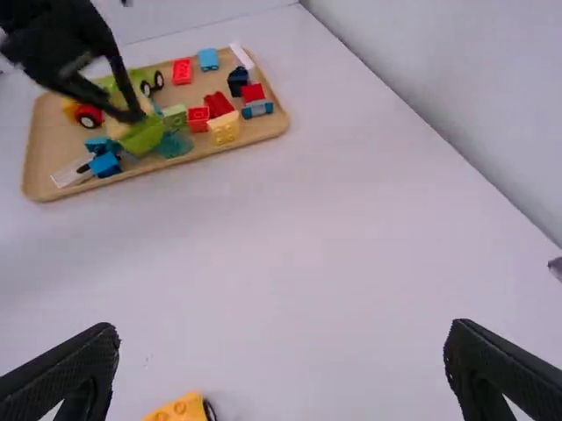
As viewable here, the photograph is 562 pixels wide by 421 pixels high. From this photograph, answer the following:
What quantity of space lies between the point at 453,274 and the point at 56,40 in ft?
1.329

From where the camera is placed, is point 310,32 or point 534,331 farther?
point 310,32

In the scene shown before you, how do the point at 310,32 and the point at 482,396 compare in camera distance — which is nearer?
the point at 482,396

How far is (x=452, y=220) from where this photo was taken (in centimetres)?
40.0

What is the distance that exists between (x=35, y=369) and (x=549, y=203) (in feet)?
1.593

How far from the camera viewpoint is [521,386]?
0.219 feet

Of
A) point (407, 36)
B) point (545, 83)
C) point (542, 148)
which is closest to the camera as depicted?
point (545, 83)

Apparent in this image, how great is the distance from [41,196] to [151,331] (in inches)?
10.02

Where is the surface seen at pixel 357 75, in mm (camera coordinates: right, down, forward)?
(130, -238, 589)

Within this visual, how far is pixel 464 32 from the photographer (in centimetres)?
42.3

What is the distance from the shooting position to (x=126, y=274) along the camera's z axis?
37.8 cm

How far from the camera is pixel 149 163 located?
47.7 cm

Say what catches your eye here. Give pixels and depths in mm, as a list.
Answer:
- red block (219, 103): 517 mm

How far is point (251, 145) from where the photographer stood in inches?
19.49

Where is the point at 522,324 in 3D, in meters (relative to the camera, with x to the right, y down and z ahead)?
(0.229, 0.104, 0.325)

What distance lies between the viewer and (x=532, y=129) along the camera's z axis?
0.382 m

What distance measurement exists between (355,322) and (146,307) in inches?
8.37

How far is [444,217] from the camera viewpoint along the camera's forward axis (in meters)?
0.402
